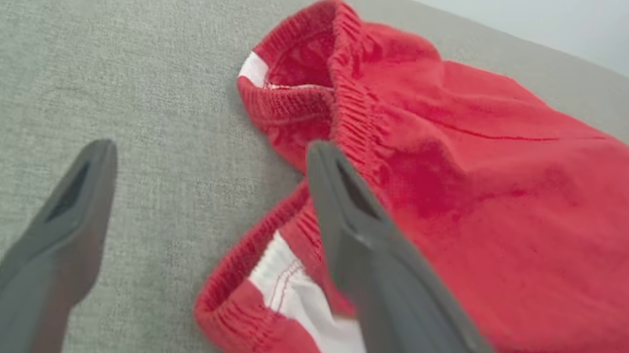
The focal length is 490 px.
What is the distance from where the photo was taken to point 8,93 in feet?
0.546

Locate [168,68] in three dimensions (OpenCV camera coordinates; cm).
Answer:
(-6.9, -5.3, 22.1)

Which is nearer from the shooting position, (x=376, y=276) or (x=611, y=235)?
(x=376, y=276)

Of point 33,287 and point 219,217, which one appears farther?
point 219,217

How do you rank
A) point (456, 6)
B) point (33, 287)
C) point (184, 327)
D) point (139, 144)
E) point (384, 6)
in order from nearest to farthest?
point (33, 287) < point (184, 327) < point (139, 144) < point (384, 6) < point (456, 6)

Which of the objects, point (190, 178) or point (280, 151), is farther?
point (280, 151)

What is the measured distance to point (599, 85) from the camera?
536 millimetres

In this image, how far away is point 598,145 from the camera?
0.243m

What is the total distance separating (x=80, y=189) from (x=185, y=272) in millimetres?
87

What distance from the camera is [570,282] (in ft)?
0.714

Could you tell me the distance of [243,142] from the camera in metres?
0.215

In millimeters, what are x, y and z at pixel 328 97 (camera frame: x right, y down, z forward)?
(5, -32, 199)

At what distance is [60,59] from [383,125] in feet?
0.461

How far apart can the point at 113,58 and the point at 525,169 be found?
184 mm

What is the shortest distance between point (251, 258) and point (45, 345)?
9.3 cm

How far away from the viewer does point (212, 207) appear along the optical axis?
0.614 feet

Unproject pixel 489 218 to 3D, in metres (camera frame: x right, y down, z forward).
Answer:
(0.069, 0.016, 0.215)

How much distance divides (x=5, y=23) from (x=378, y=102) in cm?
16.9

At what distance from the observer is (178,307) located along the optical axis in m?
0.159

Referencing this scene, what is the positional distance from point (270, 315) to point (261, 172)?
7.7 cm

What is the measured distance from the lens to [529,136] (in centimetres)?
25.1

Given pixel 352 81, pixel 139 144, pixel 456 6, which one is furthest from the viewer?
pixel 456 6

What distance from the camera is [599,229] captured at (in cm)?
23.0
